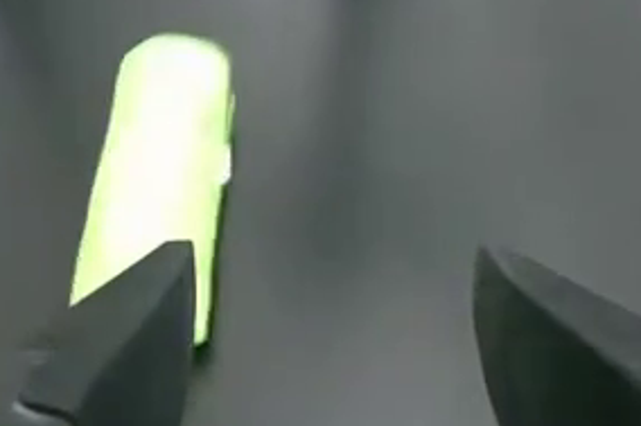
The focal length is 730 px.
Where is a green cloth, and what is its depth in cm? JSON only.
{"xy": [161, 181], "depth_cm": 34.5}
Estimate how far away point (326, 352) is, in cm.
33.0
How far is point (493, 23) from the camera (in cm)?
45.1
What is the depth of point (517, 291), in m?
0.088
